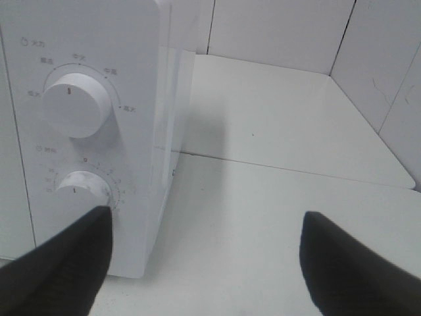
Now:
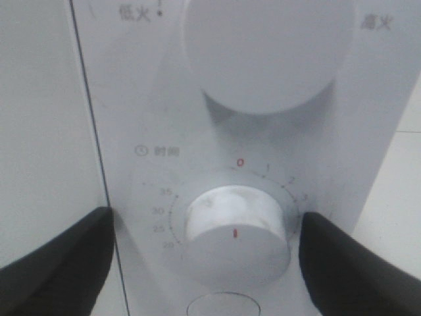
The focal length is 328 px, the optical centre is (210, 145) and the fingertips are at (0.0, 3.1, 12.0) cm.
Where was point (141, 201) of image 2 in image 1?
[39, 174]
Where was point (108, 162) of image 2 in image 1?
[24, 152]
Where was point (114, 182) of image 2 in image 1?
[26, 162]
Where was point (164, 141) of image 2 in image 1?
[49, 145]
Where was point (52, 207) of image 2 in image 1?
out of view
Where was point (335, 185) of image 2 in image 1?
[132, 176]
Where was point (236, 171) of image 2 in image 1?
[84, 164]
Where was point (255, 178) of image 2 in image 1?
[94, 168]
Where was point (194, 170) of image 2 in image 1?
[64, 161]
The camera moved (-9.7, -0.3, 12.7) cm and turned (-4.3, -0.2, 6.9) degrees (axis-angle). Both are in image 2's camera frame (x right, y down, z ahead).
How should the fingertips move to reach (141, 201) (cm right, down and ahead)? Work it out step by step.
Match in image 1: (39, 174)
Lens distortion: small
Without the rotation = (39, 174) rotated by (4.3, 0.2, -6.9) degrees = (45, 169)
Shift in x = 45 - 141 = -96 px
Pixels from centre = 45 - 210 = -165 px
Depth = (focal length · move right - pixels from centre · move ahead) / shift = (328 · (-9.7) - (-165) · 12.7) / (-96) = (-3181.6 - (-2095.5)) / (-96) = -1086.1 / (-96) = 11.3 cm
Right of the camera = (x - centre x) · depth / focal length = (141 - 210) · 11.3 / 328 = -2.4 cm
Down from the camera = (y - centre y) · depth / focal length = (201 - 145) · 11.3 / 328 = 1.9 cm
From the fingertips = (right, down, depth) - fingertips = (-2.4, 1.9, 11.3) - (0.0, 3.1, 12.0) = (-2.4, -1.2, -0.7) cm
If I closed now, would that point be between the fingertips? maybe
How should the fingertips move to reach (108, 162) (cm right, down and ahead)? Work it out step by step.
Match in image 1: (24, 152)
Lens distortion: small
Without the rotation = (24, 152) rotated by (4.3, 0.2, -6.9) degrees = (26, 150)
Shift in x = 26 - 108 = -82 px
Pixels from centre = 26 - 210 = -184 px
Depth = (focal length · move right - pixels from centre · move ahead) / shift = (328 · (-9.7) - (-184) · 12.7) / (-82) = (-3181.6 - (-2336.8)) / (-82) = -844.8 / (-82) = 10.3 cm
Right of the camera = (x - centre x) · depth / focal length = (108 - 210) · 10.3 / 328 = -3.2 cm
Down from the camera = (y - centre y) · depth / focal length = (162 - 145) · 10.3 / 328 = 0.5 cm
From the fingertips = (right, down, depth) - fingertips = (-3.2, 0.5, 10.3) - (0.0, 3.1, 12.0) = (-3.2, -2.6, -1.7) cm
If I closed now, would that point be between the fingertips? no
